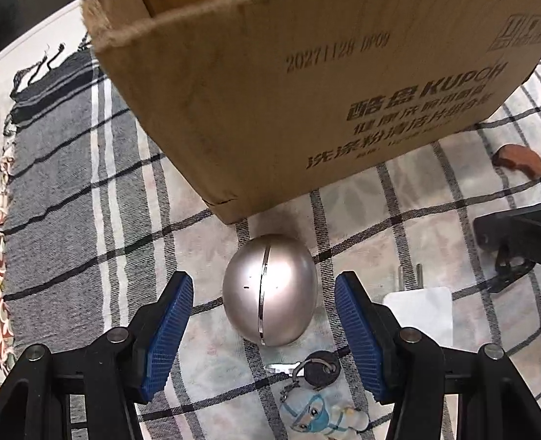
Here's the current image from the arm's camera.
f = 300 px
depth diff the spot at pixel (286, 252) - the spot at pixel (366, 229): -1.0 inches
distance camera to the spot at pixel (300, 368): 6.2 inches
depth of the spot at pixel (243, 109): 3.2 inches
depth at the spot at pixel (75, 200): 8.0 inches
